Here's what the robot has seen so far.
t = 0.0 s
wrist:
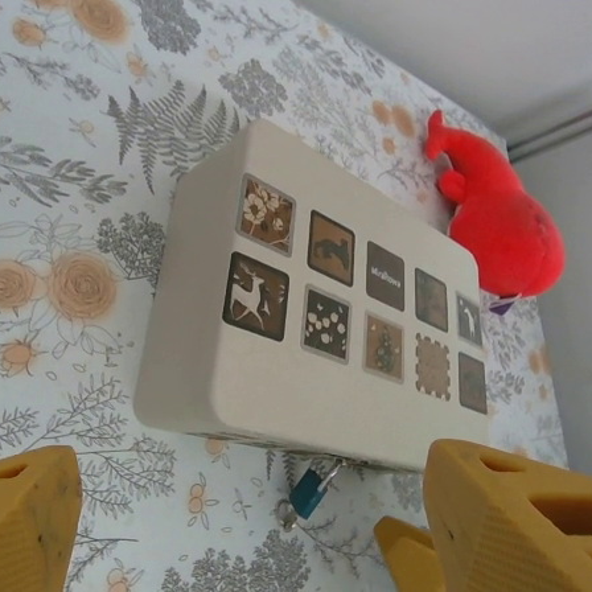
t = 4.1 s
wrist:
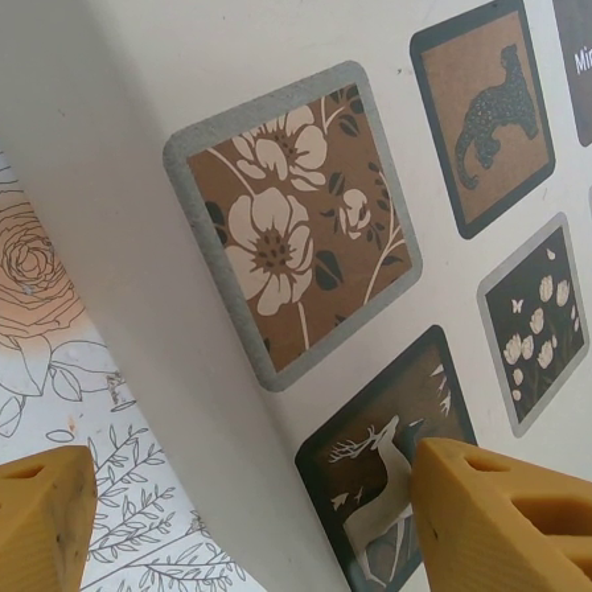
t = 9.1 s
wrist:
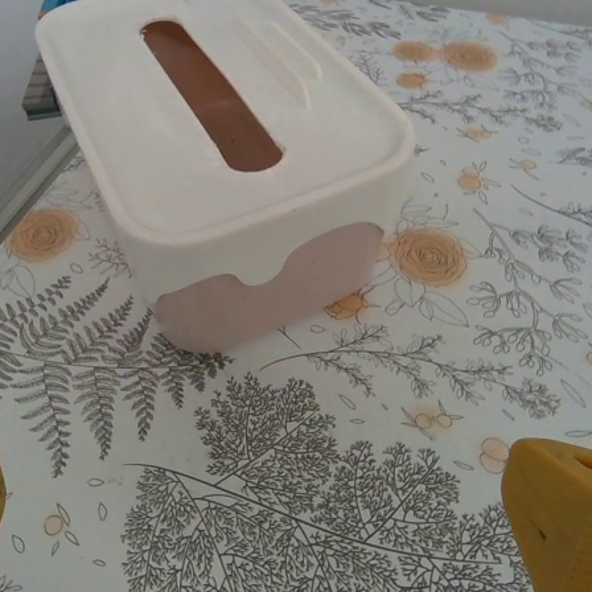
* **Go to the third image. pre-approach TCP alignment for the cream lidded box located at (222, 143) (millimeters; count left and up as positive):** [11, 28]
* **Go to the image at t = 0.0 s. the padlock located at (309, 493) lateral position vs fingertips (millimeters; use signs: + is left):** -41
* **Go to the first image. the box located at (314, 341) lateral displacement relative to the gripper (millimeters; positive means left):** -36
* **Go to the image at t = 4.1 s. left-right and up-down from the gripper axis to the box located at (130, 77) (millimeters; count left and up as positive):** [15, 66]
